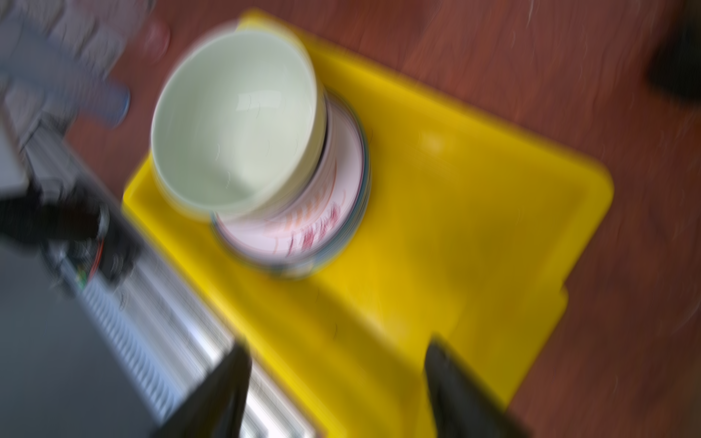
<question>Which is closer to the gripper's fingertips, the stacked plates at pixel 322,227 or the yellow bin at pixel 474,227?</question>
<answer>The stacked plates</answer>
